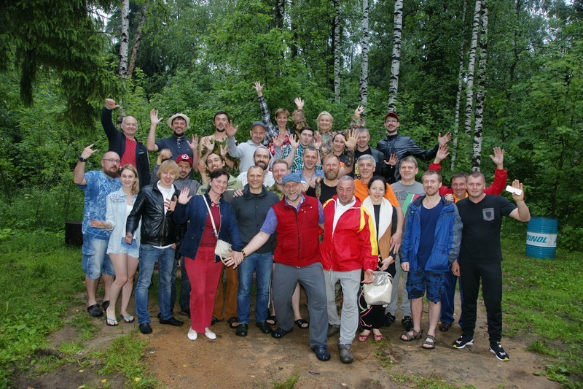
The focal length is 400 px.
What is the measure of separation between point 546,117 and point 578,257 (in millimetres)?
3732

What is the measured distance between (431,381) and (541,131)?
9.45 m

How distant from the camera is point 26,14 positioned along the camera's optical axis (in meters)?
6.01

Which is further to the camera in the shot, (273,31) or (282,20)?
(282,20)

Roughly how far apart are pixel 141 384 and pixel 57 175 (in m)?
9.27

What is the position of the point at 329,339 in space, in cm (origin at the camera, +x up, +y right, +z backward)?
(-193, 50, -537)

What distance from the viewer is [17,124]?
1480cm

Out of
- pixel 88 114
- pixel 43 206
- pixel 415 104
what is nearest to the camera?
pixel 88 114

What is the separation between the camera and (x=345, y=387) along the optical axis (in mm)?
4199

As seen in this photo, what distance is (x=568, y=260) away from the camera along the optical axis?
10.1m

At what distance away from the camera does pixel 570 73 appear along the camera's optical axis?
10.6 metres

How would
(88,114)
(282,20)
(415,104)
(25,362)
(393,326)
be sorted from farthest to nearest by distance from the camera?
(415,104)
(282,20)
(88,114)
(393,326)
(25,362)

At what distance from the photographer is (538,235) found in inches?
397

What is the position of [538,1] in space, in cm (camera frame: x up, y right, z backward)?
(1507, 1932, -3167)

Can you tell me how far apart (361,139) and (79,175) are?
404cm

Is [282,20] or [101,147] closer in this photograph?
[101,147]

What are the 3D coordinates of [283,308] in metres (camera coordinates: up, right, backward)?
(-1.47, -0.11, -5.24)

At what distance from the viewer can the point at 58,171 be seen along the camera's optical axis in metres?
11.2

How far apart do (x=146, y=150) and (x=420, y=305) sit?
4676mm

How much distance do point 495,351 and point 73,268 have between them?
7002mm

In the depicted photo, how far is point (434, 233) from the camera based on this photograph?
16.6ft

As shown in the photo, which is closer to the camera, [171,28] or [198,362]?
[198,362]

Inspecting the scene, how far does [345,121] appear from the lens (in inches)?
437
